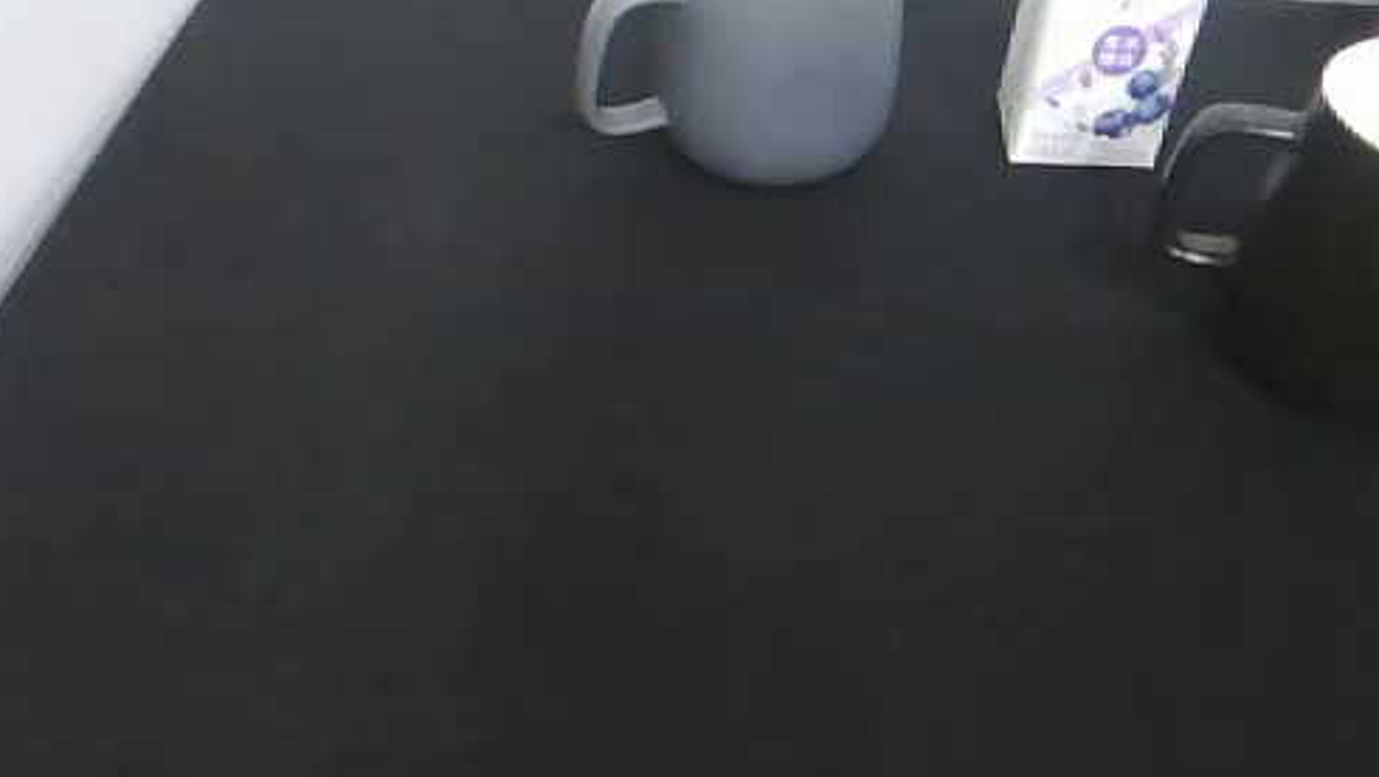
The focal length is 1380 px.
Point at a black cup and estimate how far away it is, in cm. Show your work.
Location: (1366, 302)
Edge pixels: (1336, 57), (1336, 409)
Size in pixels = 409 − 57 = 352 px
Actual size ≈ 10.5 cm
Depth = focal length × actual size ÷ size in pixels = 1380 × 10.5 ÷ 352 = 41.2 cm
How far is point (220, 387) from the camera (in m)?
0.425
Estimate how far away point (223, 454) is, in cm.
40.5
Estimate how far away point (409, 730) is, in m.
0.340
